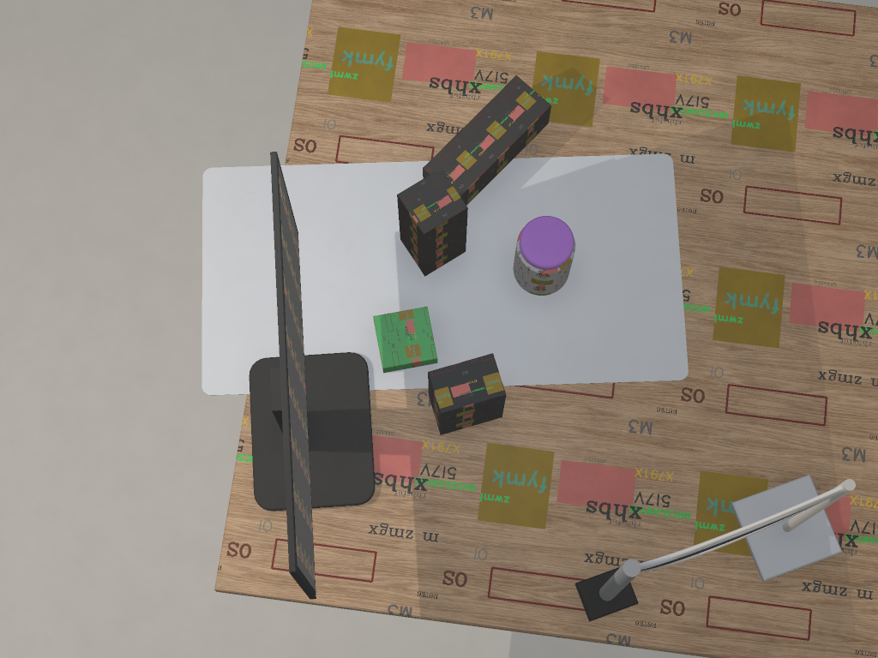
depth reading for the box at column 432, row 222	2.21 m
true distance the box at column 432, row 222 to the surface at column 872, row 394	0.69 m
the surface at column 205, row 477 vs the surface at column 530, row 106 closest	the surface at column 530, row 106
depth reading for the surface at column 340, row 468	2.32 m
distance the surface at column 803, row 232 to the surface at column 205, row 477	1.19 m
